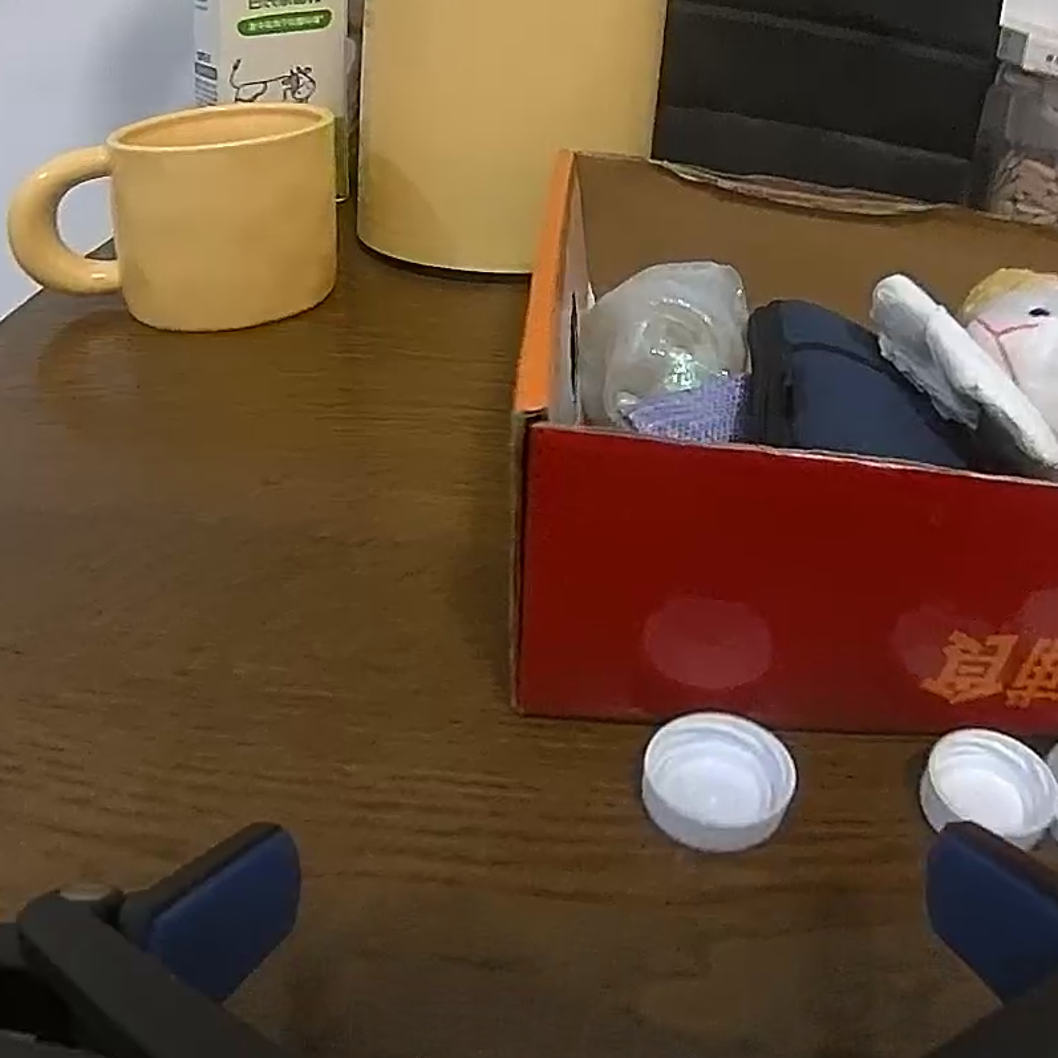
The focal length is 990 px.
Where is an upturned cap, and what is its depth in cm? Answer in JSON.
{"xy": [718, 779], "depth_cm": 19.1}
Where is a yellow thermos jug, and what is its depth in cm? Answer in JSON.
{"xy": [517, 7], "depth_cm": 35.2}
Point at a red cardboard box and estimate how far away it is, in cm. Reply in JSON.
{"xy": [955, 617], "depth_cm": 19.2}
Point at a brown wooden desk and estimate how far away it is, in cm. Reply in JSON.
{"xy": [92, 564], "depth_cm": 24.0}
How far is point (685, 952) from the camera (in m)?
0.169
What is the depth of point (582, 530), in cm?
17.9
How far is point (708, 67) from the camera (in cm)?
49.6
